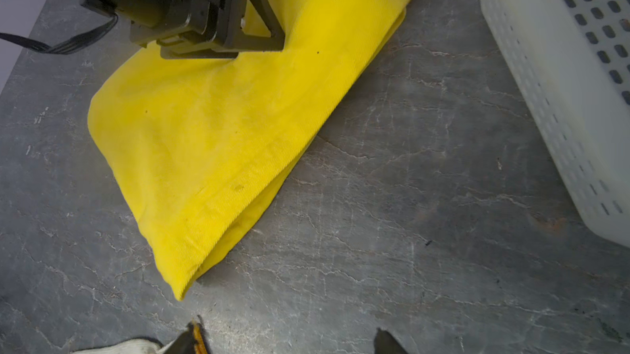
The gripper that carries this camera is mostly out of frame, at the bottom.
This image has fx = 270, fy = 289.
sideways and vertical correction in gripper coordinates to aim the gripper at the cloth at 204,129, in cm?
To line the gripper up with the cloth at 204,129 in its own frame, it should move 7.5 cm left and 2.8 cm up.
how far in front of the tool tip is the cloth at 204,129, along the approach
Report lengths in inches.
Around 7.7 in forward.
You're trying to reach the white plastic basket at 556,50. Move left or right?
For the white plastic basket at 556,50, it's right.
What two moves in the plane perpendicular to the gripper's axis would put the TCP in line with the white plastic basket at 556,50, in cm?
The gripper should go 11.7 cm right and 9.0 cm up.
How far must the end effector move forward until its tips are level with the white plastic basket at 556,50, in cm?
The white plastic basket at 556,50: 6.6 cm.
